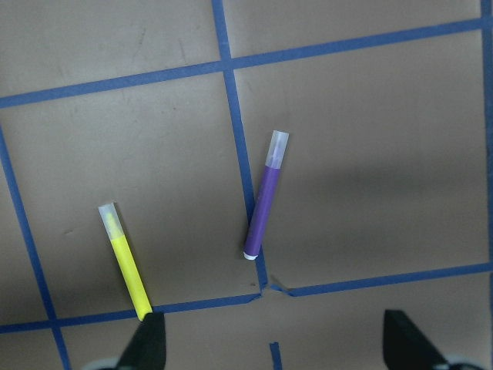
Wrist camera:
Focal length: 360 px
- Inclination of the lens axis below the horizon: 79 deg
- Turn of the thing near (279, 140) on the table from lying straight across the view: 76 deg
